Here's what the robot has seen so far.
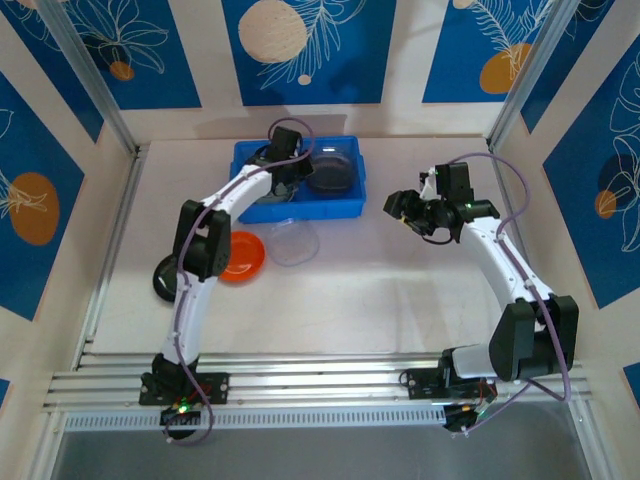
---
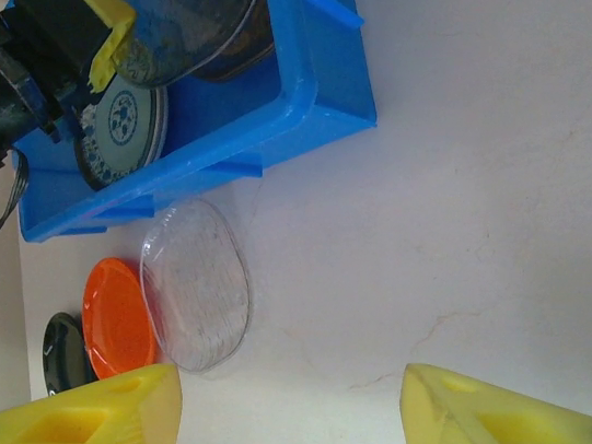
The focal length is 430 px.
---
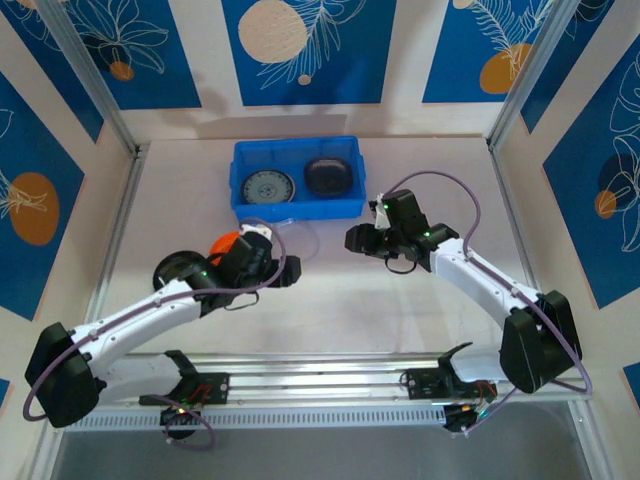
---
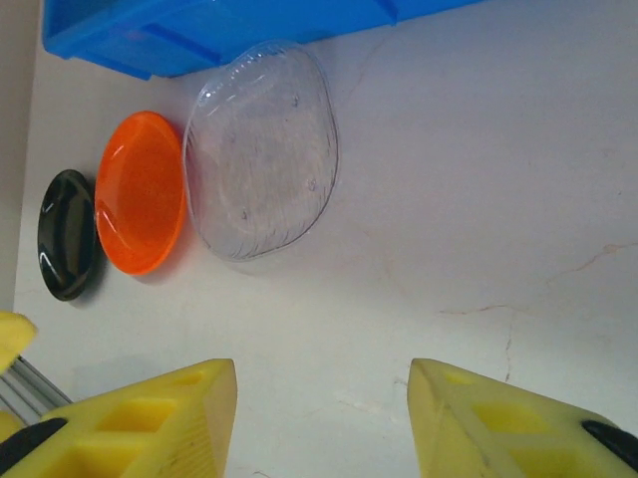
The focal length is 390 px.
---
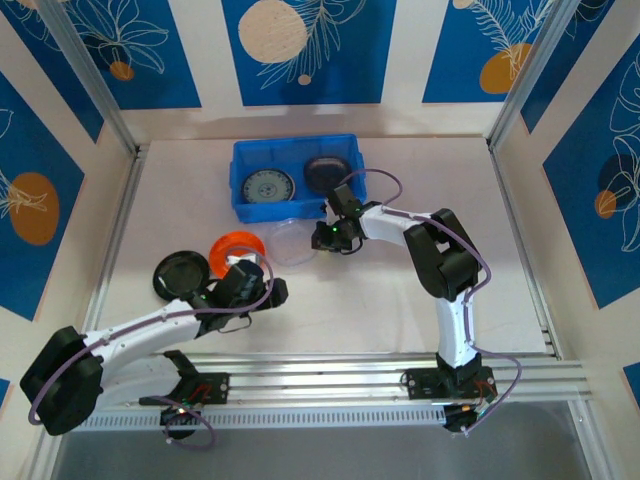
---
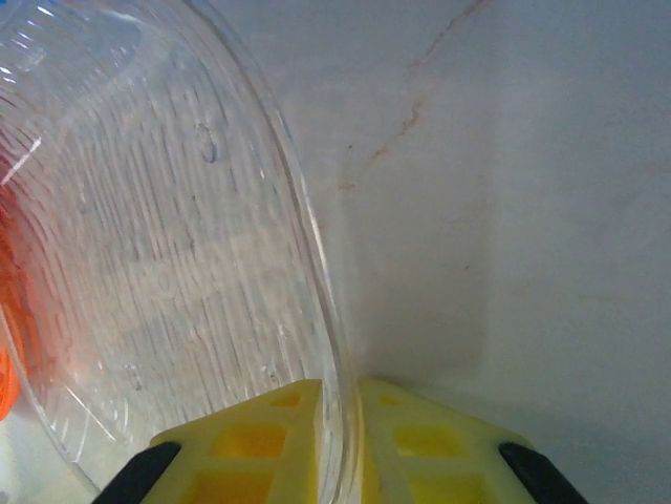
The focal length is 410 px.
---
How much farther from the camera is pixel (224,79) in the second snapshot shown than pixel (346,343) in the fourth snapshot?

0.081 m.

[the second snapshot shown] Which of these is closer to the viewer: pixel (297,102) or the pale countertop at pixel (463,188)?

Pixel (297,102).

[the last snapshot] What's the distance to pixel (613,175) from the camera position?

Approximately 0.061 m.

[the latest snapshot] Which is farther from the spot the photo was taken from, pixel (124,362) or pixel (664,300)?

Pixel (124,362).

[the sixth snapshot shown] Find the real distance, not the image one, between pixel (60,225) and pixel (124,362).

Approximately 0.056 m.

